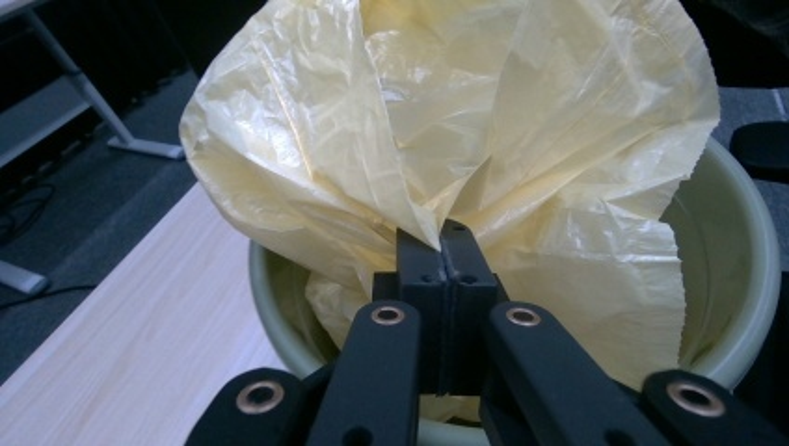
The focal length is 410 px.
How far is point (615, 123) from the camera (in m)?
0.133
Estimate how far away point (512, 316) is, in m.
0.076
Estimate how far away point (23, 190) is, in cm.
189.1
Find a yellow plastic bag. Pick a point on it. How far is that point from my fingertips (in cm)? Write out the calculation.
Where the fingertips would meet: at (430, 230), depth ~ 11.2 cm
Yellow plastic bag: at (447, 140), depth ~ 13.9 cm
Forward = object depth - fingertip depth = 13.9 - 11.2 = 2.7 cm
Right of the fingertips ~ 0.8 cm
Down from the fingertips ~ -3.1 cm
Total distance = sqrt(forward**2 + right**2 + down**2) = sqrt(2.7**2 + 0.8**2 + (-3.1)**2) = 4.2 cm
